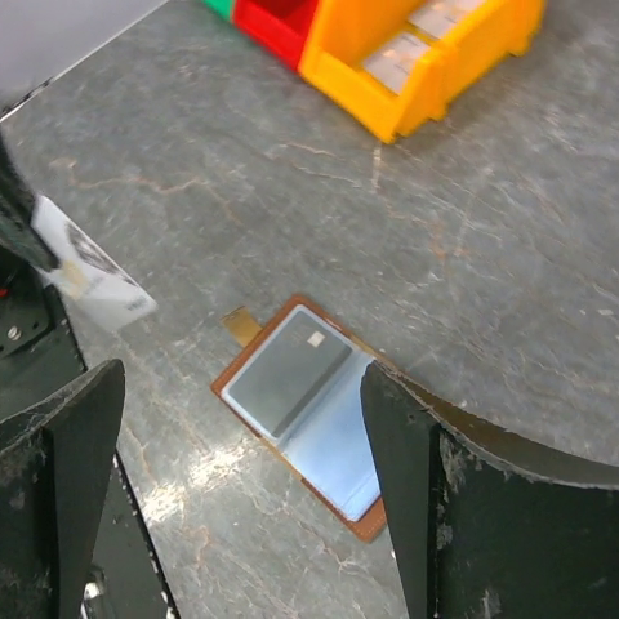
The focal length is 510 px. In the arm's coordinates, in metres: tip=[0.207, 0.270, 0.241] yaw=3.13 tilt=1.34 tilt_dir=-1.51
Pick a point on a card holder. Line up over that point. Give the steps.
Card holder: pixel (240, 321)
Where the gripper would land: (339, 469)
Offset right in the picture ≈ -0.070 m
Offset up in the picture ≈ 0.122 m
Picture right, in the arm's axes = (cos(yaw), sin(yaw)) = (cos(3.13), sin(3.13)) = (-1.000, 0.012)
Picture up, in the arm's axes = (-sin(yaw), cos(yaw)) = (-0.012, -1.000)
Move = offset right × picture right + offset up × picture up = -0.070 × (-1.000, 0.012) + 0.122 × (-0.012, -1.000) = (0.069, -0.123) m
New position = tip + move = (0.207, 0.270) + (0.069, -0.123) = (0.276, 0.147) m
Distance to move = √(0.069² + (-0.123)²) = 0.141 m
Already lined up (within 0.02 m)? 0.141 ≥ 0.02, so no
